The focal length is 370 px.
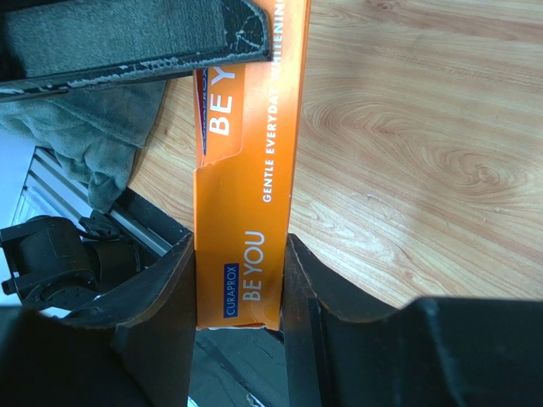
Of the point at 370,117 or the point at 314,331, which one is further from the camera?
the point at 370,117

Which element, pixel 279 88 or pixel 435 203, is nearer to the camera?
pixel 279 88

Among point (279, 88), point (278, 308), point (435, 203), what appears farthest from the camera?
point (435, 203)

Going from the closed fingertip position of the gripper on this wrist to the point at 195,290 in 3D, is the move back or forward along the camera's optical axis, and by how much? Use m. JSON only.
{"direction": "back", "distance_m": 0.021}

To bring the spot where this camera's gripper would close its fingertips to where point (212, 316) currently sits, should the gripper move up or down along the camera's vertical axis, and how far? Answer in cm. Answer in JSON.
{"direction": "down", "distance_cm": 2.5}

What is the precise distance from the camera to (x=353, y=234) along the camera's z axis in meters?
0.317

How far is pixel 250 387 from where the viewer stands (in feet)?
1.145

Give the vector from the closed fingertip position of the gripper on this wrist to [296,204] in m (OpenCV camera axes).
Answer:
(0.037, -0.016, 0.196)

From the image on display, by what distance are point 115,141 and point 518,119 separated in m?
0.380

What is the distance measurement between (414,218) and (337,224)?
0.062m

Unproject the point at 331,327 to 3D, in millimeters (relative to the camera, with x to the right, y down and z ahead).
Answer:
(10, 20, 61)

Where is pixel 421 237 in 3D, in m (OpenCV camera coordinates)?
(0.115, 0.026, 0.292)

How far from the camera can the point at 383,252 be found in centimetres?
30.5

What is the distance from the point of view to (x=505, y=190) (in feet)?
0.879

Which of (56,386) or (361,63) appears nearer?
(56,386)

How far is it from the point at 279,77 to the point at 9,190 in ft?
2.147

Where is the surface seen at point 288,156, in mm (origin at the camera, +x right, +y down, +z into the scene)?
(5, -15, 116)

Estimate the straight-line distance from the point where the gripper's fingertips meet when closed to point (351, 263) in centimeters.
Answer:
19.0

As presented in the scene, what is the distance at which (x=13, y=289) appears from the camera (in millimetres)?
290

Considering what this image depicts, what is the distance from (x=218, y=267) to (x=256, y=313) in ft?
0.078

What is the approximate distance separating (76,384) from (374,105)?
0.311m

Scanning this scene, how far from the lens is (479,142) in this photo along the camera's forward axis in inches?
10.94

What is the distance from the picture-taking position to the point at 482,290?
0.271 m

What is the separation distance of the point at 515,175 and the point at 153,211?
36.4 centimetres

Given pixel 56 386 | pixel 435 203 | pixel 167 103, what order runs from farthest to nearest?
pixel 167 103
pixel 435 203
pixel 56 386

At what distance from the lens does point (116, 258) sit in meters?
0.399

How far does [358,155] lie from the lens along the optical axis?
319mm
